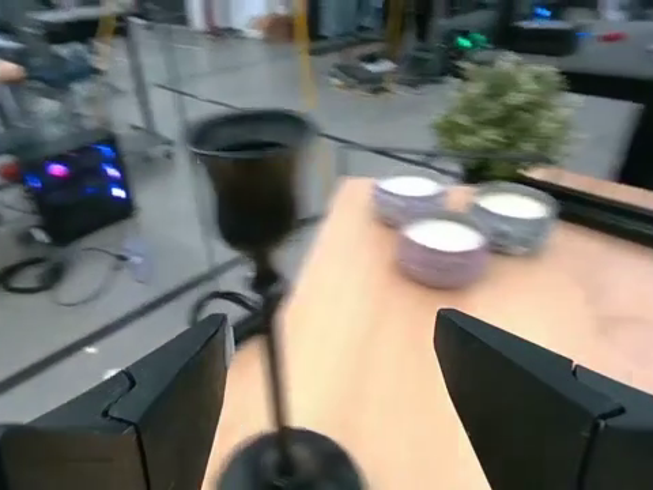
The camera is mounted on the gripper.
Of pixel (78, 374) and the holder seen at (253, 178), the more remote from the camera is pixel (78, 374).
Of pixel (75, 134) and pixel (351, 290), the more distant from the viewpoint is pixel (75, 134).
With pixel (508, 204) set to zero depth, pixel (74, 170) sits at 1837 mm.
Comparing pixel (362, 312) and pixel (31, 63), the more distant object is pixel (31, 63).
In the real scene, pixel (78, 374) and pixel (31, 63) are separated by 2381 mm, point to point.
